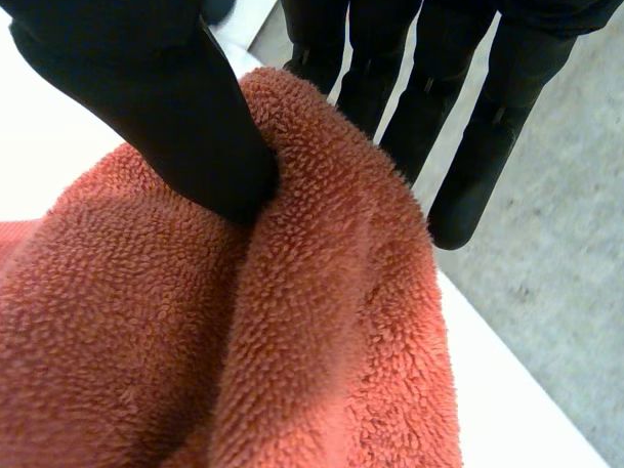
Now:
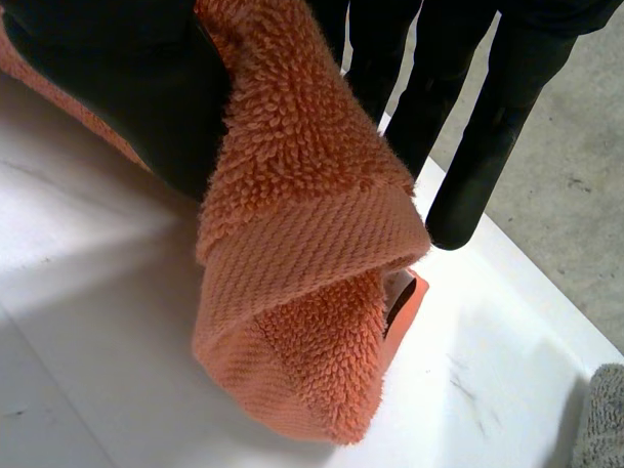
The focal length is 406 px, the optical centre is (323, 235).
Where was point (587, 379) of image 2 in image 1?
out of view
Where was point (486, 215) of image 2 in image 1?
[567, 419]
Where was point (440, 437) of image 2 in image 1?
out of view
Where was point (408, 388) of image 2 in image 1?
out of view
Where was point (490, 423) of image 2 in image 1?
out of view
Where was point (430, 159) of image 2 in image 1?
[509, 352]
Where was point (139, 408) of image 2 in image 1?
out of view
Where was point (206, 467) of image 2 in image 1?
out of view
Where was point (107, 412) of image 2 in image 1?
out of view
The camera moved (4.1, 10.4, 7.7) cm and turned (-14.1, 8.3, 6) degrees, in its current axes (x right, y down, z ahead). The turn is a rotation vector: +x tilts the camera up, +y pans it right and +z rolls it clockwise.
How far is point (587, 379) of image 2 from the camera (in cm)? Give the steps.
Match in image 1: out of view, so can't triangulate
Depth by eye ≈ 35.3 cm
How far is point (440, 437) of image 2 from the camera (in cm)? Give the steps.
Match in image 1: out of view, so can't triangulate
Depth by eye ≈ 18.2 cm
